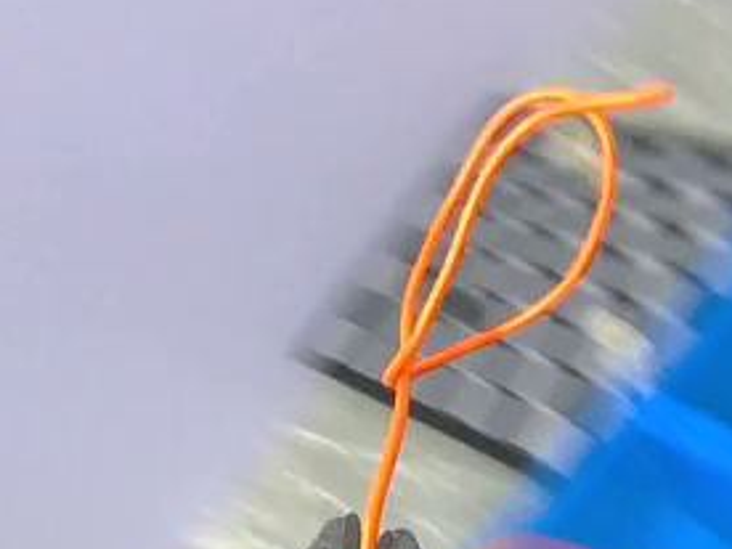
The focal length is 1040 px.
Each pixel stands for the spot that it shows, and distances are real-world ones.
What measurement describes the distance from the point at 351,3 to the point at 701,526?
481 millimetres

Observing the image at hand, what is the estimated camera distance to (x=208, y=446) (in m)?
0.865

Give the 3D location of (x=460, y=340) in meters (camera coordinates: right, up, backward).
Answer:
(0.074, -0.053, -0.814)

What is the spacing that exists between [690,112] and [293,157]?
1.097 feet

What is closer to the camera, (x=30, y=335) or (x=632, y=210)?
(x=30, y=335)

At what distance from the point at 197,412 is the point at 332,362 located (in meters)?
0.118

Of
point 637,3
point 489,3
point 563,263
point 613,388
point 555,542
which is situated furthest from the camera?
point 637,3

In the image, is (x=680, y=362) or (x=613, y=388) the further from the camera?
(x=613, y=388)

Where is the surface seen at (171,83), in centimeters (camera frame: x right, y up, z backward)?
(-13.6, 13.2, -76.3)

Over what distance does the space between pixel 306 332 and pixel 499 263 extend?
0.592 feet

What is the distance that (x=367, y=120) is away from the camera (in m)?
0.892

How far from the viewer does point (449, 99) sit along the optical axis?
37.33 inches

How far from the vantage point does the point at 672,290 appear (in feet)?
2.450

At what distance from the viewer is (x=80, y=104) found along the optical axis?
0.721 m

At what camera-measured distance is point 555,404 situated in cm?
73.2

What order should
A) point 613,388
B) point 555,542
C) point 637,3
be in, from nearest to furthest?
point 555,542, point 613,388, point 637,3

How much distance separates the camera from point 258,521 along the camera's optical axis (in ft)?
2.702

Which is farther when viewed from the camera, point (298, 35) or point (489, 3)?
point (489, 3)

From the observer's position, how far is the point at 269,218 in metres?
0.850

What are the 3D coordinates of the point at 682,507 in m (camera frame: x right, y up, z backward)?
(0.205, -0.150, -0.649)

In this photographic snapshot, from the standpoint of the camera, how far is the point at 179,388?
32.79 inches

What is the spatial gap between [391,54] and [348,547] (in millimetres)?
795

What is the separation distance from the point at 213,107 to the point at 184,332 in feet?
0.568
